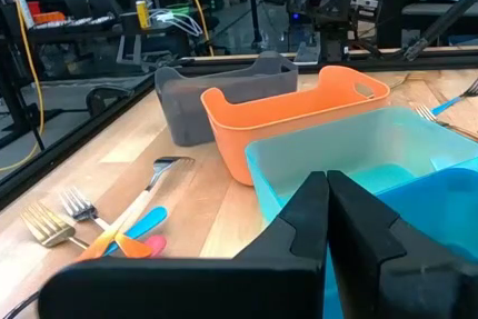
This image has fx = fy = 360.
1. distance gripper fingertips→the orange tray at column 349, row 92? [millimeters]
372mm.
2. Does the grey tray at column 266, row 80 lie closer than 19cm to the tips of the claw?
No.
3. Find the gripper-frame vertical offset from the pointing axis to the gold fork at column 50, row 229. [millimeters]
Down: 157mm.
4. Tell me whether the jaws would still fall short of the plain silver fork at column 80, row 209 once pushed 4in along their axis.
Yes.
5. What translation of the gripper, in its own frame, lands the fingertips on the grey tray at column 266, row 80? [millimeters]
Left: 44mm, down: 58mm, forward: 382mm.
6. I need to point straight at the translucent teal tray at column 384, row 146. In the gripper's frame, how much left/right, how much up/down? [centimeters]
Right: 9.5cm, down: 10.9cm.
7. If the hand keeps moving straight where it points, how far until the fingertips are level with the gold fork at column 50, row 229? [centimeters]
18.8cm.
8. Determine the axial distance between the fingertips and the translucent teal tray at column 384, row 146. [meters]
0.278m.
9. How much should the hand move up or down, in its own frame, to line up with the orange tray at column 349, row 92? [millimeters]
Down: 69mm.
